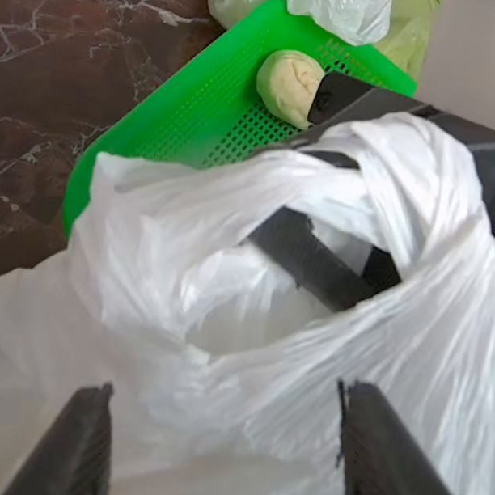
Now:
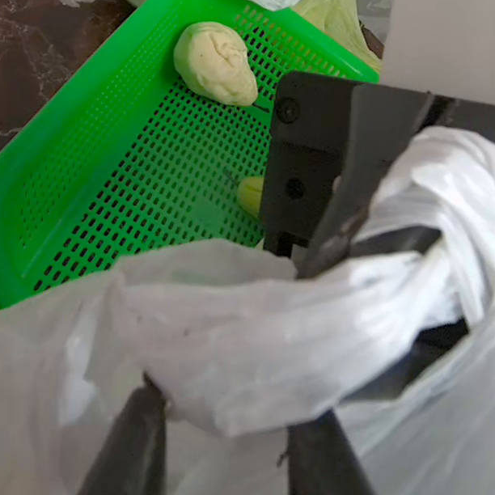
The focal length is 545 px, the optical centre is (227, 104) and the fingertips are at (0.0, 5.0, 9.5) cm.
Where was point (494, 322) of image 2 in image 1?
[438, 265]
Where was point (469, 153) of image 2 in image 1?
[417, 131]
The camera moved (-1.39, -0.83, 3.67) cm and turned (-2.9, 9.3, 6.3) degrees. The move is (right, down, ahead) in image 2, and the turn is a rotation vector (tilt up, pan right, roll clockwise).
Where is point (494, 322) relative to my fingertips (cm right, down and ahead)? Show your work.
Same point in image 1: (438, 265)
Lens distortion: small
With the camera's turn undone = (438, 265) rotated by (2.9, -9.3, -6.3) degrees = (353, 211)
Disparity in x = 353 - 494 = -141 px
Pixels from centre = 353 - 227 = 126 px
Depth = (focal length * move right - pixels from centre * move ahead) / disparity = (545 * (-1.39) - 126 * 3.67) / (-141) = (-757.55 - 462.42) / (-141) = -1219.97 / (-141) = 8.7 cm
Right of the camera: about 4.2 cm
Down from the camera: about 3.2 cm
From the fingertips = (right, down, depth) - fingertips = (4.2, 3.2, 8.7) - (0.0, 5.0, 9.5) = (4.2, -1.8, -0.8) cm
Between the fingers? no
